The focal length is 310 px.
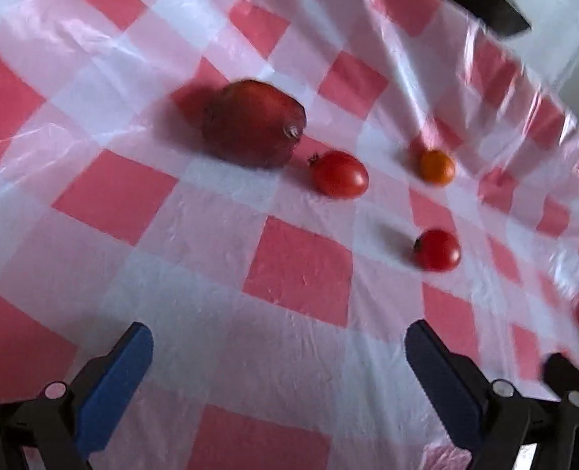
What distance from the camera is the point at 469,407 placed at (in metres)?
0.06

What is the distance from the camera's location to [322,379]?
0.13 meters

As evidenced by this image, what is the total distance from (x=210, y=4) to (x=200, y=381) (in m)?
0.27

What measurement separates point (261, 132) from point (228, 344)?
0.392 feet

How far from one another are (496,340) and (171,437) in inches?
9.14

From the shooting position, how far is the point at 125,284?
0.403 feet

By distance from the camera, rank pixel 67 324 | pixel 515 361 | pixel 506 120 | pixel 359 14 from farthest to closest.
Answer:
pixel 506 120, pixel 359 14, pixel 515 361, pixel 67 324

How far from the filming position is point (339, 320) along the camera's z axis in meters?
0.15

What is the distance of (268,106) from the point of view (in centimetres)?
17.1

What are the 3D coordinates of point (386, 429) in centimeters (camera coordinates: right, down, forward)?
(4.8, 9.5, 12.3)

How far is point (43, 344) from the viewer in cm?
9.0

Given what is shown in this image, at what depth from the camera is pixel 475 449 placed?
5.4 centimetres

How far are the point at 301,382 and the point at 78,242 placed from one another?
125 mm

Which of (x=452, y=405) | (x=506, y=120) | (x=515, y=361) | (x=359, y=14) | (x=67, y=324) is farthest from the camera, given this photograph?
(x=506, y=120)

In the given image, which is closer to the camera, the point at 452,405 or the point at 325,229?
the point at 452,405

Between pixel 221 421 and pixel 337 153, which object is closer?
pixel 221 421

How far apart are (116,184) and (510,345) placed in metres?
0.31

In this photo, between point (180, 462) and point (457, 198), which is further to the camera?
point (457, 198)

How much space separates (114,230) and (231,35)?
19.0cm

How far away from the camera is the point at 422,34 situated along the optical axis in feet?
0.74

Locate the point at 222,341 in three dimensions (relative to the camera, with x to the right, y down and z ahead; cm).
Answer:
(-2.9, 4.6, 12.5)

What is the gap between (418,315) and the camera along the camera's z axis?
0.18 m

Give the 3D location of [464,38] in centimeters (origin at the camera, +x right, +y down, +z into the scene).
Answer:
(16.8, -18.8, 21.4)
